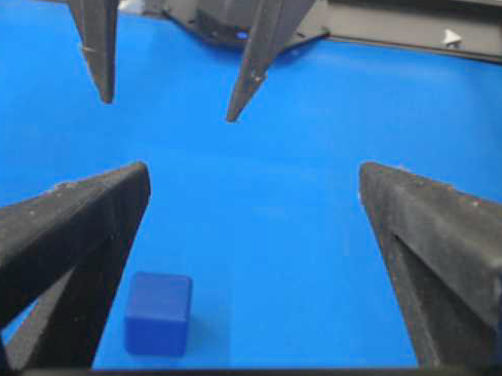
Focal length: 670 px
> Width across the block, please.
about 0.038 m
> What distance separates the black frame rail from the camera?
about 0.823 m
